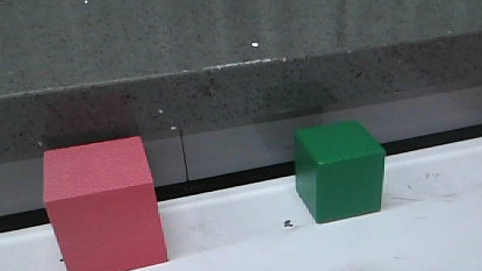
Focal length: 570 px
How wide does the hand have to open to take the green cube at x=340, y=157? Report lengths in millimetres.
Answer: It's about 63mm across.
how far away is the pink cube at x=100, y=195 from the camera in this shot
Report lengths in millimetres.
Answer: Close to 319mm.
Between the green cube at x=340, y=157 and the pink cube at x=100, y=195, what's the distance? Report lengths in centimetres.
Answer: Roughly 15.0cm.
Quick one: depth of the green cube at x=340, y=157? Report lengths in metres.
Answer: Depth: 0.369m.
